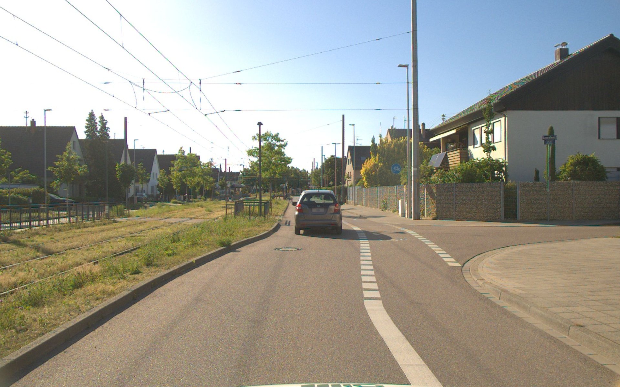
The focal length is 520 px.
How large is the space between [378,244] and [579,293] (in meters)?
7.55

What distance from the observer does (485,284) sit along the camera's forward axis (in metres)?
8.78

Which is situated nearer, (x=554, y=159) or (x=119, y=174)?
(x=554, y=159)

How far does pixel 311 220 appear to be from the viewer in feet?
56.5

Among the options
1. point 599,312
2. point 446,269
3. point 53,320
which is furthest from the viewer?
point 446,269

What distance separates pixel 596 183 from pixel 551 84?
7453 mm

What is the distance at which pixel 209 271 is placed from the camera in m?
9.85

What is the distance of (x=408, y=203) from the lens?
3150 cm

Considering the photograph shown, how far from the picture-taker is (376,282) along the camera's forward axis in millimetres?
8897

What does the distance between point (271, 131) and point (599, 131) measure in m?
23.3

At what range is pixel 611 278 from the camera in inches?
340

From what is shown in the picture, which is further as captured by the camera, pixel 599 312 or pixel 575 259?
pixel 575 259

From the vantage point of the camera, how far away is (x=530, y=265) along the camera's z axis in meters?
10.9

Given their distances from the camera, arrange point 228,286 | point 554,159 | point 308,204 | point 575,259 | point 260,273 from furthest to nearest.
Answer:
point 554,159
point 308,204
point 575,259
point 260,273
point 228,286

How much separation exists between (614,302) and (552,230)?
13.3 m

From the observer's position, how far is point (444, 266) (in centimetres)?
1084

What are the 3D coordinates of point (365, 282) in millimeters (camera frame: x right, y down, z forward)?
(853, 1486, 8812)

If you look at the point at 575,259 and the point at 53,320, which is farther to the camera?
the point at 575,259

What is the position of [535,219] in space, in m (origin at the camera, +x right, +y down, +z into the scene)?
(10.67, 1.34, 25.21)

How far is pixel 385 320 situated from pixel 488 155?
28558mm

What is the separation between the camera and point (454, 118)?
37105 mm

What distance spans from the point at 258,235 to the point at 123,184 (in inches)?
2189

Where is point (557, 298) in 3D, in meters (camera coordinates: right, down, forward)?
(3.31, 1.41, 7.10)
